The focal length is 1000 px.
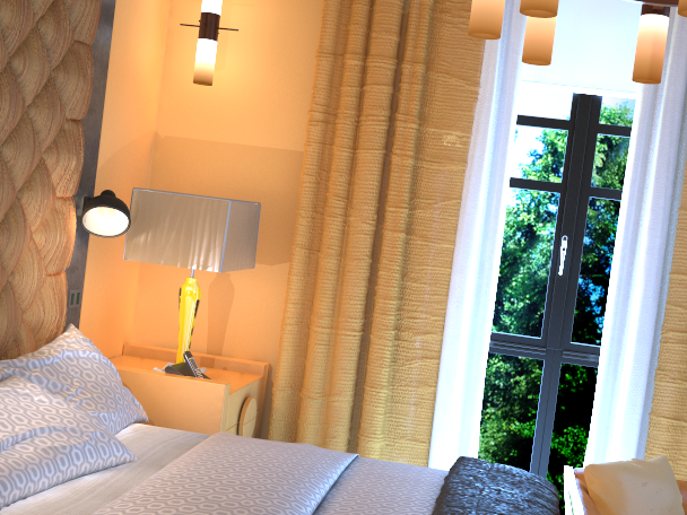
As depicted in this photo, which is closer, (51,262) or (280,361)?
(51,262)

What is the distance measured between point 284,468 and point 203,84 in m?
2.09

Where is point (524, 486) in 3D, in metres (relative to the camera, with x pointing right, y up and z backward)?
(0.61, -0.77, -3.34)

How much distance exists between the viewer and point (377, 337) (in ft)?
14.5

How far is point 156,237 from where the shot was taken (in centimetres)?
409

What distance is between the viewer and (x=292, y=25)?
4682mm

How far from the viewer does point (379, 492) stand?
3206 millimetres

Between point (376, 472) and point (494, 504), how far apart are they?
58 cm

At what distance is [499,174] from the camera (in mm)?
4430

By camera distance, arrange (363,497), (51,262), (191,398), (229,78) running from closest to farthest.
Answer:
1. (363,497)
2. (51,262)
3. (191,398)
4. (229,78)

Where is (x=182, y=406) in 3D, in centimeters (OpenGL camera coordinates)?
(-65, -60, -409)

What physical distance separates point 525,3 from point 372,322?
2.37 m

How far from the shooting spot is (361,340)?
14.7ft

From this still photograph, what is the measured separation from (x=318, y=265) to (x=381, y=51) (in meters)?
0.99

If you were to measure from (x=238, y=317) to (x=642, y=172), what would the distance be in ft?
6.45

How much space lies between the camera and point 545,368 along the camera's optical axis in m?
4.76

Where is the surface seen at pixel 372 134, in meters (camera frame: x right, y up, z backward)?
(0.13, 0.54, -4.40)

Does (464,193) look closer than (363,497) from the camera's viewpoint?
No

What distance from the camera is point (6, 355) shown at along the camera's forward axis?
11.7ft

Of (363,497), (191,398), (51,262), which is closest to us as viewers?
(363,497)

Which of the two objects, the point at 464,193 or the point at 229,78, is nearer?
the point at 464,193

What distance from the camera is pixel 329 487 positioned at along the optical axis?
3.20 meters

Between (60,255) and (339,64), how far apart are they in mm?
1516
